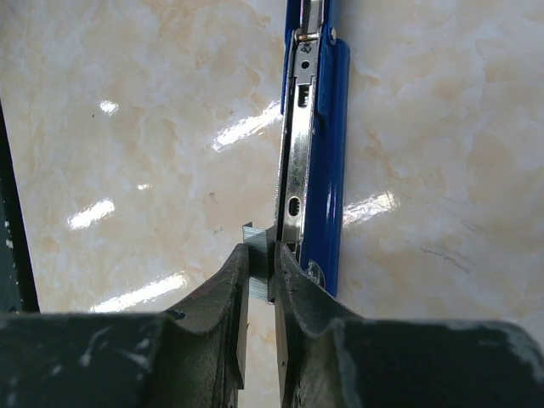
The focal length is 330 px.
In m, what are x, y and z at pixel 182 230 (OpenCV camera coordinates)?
(-0.060, 0.016, 0.224)

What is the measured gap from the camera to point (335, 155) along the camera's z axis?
175mm

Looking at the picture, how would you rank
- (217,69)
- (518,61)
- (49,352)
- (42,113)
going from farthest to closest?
1. (42,113)
2. (217,69)
3. (518,61)
4. (49,352)

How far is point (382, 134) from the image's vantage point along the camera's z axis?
6.85 inches

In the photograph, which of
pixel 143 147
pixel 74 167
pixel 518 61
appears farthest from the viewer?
pixel 74 167

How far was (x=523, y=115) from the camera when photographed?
149 mm

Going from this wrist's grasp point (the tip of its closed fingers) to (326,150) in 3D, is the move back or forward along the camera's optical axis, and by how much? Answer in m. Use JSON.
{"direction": "forward", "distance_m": 0.024}

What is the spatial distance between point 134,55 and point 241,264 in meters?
0.210

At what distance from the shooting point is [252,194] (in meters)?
0.203

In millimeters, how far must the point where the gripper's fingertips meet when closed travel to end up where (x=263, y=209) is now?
54

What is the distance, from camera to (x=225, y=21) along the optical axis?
217mm

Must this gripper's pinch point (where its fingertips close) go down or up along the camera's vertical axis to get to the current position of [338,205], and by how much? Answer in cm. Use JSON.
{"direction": "up", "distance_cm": 2.1}

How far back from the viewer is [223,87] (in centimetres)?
21.5

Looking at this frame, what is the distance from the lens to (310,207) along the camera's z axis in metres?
0.166

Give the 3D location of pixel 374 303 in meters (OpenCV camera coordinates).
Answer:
(0.053, 0.050, 0.172)

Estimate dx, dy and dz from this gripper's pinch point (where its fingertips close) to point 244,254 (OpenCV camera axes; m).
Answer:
(-0.007, -0.002, -0.021)

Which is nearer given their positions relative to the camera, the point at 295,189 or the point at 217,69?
the point at 295,189

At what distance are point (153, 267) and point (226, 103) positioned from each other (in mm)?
123

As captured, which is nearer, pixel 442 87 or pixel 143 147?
pixel 442 87

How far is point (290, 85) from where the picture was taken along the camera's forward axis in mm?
166

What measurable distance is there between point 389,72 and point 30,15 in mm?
332

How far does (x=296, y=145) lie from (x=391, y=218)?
61 mm

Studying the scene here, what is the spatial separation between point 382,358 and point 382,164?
15.4 centimetres

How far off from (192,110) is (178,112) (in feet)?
0.038

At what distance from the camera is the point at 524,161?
0.148 m

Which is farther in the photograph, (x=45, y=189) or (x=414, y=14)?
(x=45, y=189)

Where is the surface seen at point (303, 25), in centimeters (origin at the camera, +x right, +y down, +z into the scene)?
(1.6, -9.2, 16.9)
